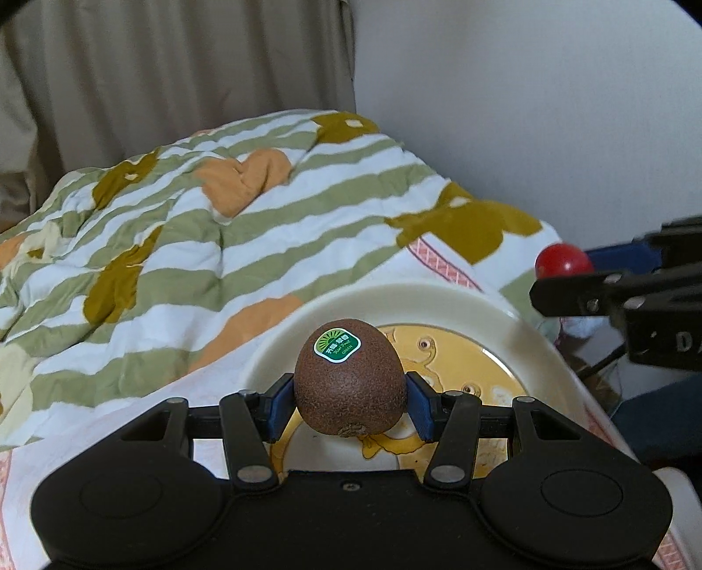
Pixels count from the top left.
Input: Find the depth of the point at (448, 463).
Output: 2.6 in
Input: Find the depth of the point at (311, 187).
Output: 25.4 in
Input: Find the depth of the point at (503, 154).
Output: 25.6 in
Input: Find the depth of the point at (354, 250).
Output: 18.3 in
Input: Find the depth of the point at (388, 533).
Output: 1.8 in
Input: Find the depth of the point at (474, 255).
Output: 16.1 in
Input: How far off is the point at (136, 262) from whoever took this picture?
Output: 19.5 in
